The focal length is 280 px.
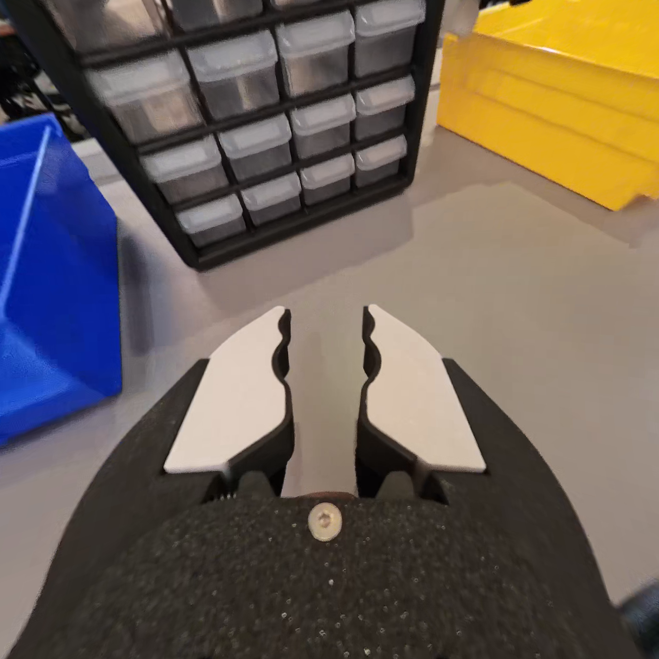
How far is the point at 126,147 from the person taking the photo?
0.18 metres

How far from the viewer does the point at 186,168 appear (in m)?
0.21

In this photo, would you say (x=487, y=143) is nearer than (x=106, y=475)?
No

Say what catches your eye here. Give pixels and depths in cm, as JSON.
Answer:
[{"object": "cabinet", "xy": [246, 121], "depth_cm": 21.0}]

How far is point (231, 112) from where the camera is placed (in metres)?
0.20

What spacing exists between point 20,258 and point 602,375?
37.6 centimetres

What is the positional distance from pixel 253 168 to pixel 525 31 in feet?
1.47

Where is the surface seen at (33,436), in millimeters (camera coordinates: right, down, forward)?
(-219, 79, 204)

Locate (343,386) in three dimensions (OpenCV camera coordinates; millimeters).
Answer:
(10, 42, 206)

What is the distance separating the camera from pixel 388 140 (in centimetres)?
27.5

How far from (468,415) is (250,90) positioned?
0.25 m

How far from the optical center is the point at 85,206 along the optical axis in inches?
10.55

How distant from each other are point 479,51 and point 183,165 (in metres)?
0.34

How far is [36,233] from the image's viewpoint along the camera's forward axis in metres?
0.18

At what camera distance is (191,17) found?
6.35 inches

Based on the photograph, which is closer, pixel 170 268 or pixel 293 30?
pixel 293 30

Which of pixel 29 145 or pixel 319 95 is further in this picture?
pixel 29 145

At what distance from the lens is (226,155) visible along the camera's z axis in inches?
8.48
